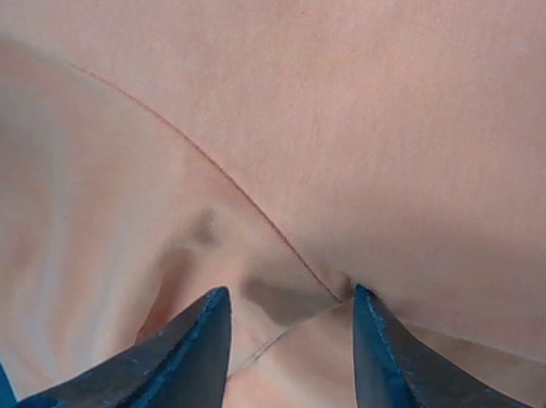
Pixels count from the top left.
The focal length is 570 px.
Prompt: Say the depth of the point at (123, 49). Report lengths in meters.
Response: 0.161 m

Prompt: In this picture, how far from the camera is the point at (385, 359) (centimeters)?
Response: 9.4 cm

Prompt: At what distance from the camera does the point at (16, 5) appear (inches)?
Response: 6.7 in

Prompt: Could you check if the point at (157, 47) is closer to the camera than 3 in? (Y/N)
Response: N

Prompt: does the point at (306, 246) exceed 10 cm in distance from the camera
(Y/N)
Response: Y

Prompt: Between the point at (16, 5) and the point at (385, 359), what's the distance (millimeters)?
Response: 147 mm

